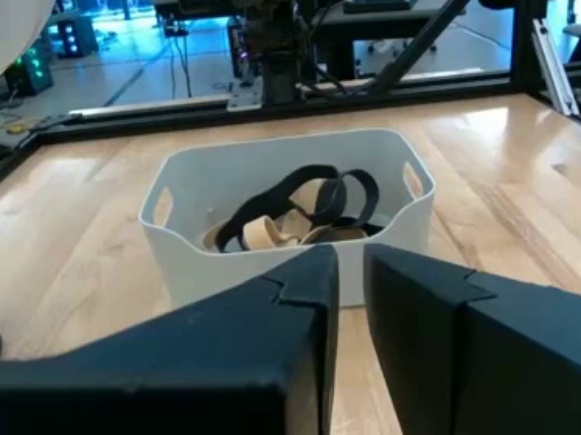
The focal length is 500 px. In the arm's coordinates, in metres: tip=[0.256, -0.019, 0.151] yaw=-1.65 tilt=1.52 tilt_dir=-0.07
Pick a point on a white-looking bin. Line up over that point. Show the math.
White-looking bin: pixel (212, 176)
Going straight down, the gripper lands: below the image
Error right in the image ≈ -0.096 m
Error up in the image ≈ 0.307 m
Image right, in the arm's axes = (cos(yaw), sin(yaw)) = (cos(-1.65), sin(-1.65)) = (-0.079, -0.997)
Image up, in the arm's axes = (-sin(yaw), cos(yaw)) = (0.997, -0.079)
Move = error right * image right + error up * image up = -0.096 * (-0.079, -0.997) + 0.307 * (0.997, -0.079) = (0.314, 0.071) m
New position = tip + move = (0.256, -0.019) + (0.314, 0.071) = (0.570, 0.052) m
Distance to move = sqrt(0.314^2 + 0.071^2) = 0.322 m
Lined up before the move (within 0.02 m)? 0.322 >= 0.02, so no
